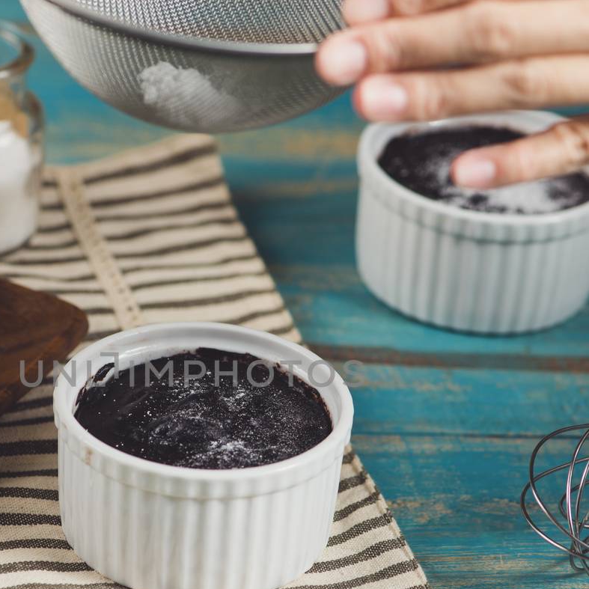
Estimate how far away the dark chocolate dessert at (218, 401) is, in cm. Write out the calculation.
Opposite edges: (74, 409), (327, 408)
Physical span ≈ 8.5 cm
Span in pixels = sqrt((327 - 74)^2 + (409 - 408)^2) = 253 px
Focal length ≈ 2650 px
Depth = focal length * physical span / span in pixels = 2650 * 8.5 / 253 = 89.0 cm
